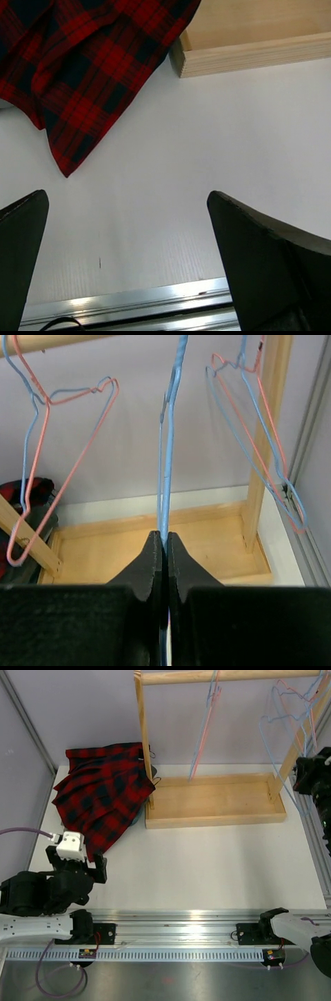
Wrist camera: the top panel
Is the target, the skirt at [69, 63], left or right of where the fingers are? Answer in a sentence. In this image, the skirt at [69, 63] sits on the gripper's left.
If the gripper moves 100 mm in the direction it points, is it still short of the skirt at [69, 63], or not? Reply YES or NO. YES
